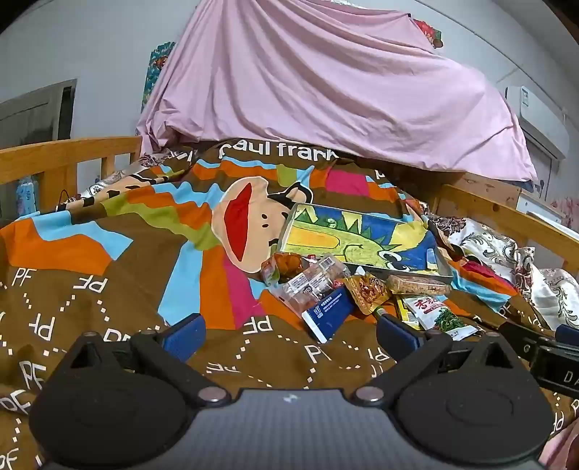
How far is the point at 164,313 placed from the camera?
26.1 cm

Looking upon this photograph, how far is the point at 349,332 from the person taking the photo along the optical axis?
1.052 ft

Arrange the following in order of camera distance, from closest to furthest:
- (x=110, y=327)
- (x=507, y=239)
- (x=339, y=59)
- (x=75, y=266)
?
1. (x=110, y=327)
2. (x=75, y=266)
3. (x=507, y=239)
4. (x=339, y=59)

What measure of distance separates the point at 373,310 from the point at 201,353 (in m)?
0.239

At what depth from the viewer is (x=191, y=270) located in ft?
1.202

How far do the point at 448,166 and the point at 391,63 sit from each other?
0.423 meters

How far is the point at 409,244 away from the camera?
24.40 inches

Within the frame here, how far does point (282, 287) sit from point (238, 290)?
5.8cm

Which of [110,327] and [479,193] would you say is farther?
[479,193]

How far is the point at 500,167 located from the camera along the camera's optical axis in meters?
0.717

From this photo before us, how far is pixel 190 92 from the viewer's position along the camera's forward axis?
81.2 centimetres

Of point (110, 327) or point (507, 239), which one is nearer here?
point (110, 327)

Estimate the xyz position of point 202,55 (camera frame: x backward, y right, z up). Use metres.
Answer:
(-0.810, -0.352, 0.773)

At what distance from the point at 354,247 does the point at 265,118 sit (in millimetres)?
573

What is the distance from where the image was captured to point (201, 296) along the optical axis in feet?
1.045

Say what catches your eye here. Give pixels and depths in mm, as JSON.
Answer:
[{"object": "shallow metal tray", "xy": [444, 269], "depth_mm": 491}, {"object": "blue packet", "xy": [328, 313], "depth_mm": 327}, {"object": "cereal bar", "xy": [416, 285], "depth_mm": 384}, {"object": "green-and-white vegetable bag", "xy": [443, 316], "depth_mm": 325}, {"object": "pink sheet", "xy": [326, 90], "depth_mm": 812}, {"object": "gold pouch", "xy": [367, 291], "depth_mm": 383}]

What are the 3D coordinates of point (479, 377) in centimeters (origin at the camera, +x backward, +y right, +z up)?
(-5.5, 5.3, -3.6)

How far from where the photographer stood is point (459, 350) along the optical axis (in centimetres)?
7.9
